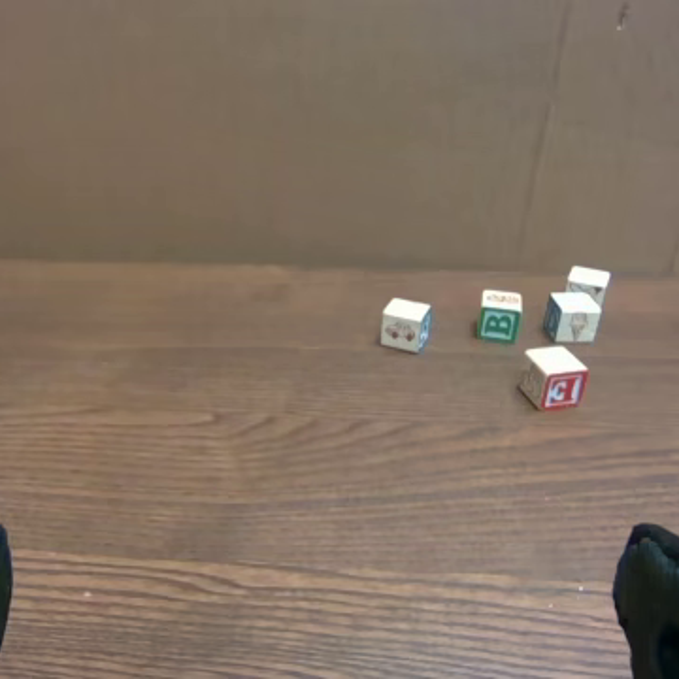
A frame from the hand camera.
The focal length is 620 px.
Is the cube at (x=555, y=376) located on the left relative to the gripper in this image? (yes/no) No.
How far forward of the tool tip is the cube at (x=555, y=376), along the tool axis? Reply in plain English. The along-axis distance from the fingertips to the cube at (x=555, y=376) works out to 27.5 cm.
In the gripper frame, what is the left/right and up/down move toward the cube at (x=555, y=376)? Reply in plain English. To center the cube at (x=555, y=376) on the tool axis, the gripper moves 17.1 cm to the right and 12.3 cm down.
